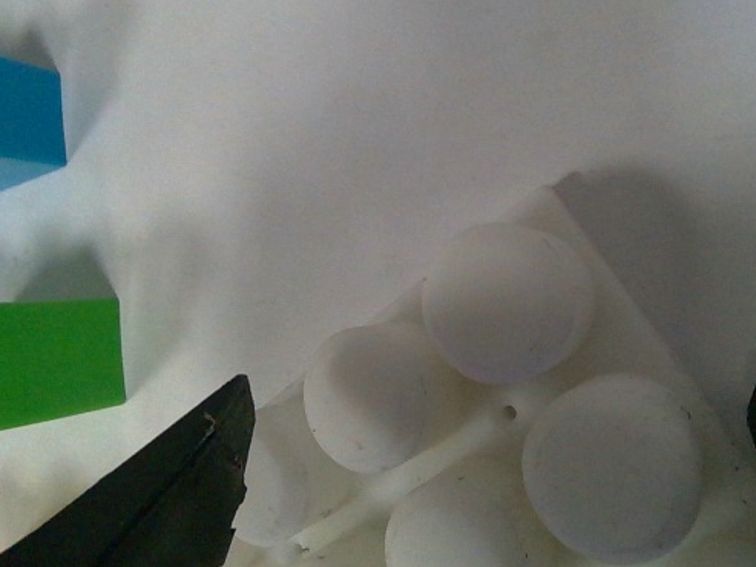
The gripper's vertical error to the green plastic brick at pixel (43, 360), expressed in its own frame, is 46 mm down.
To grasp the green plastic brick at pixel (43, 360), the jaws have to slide left.
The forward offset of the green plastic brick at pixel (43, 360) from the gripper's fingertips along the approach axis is 64 mm.
